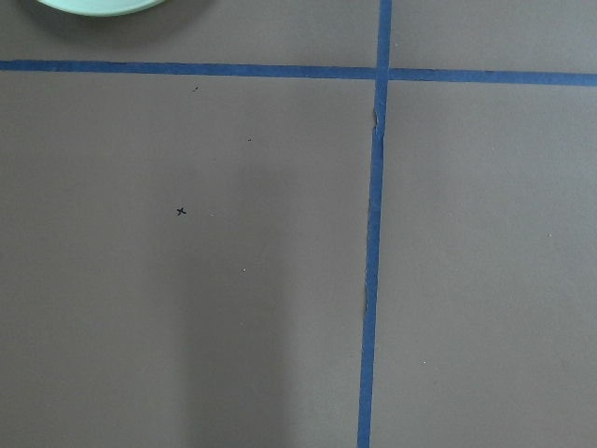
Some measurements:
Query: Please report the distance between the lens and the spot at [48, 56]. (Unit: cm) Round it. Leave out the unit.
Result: 38
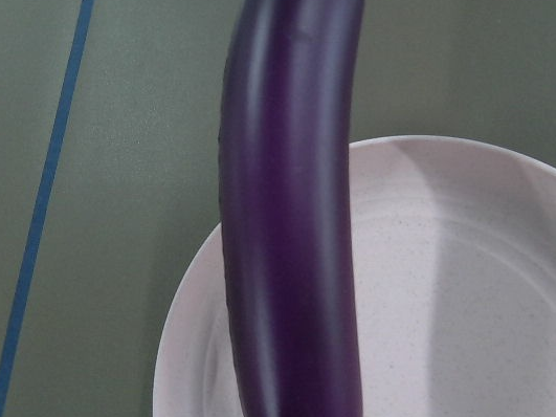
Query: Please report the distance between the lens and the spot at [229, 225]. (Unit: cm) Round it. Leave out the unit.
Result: 13
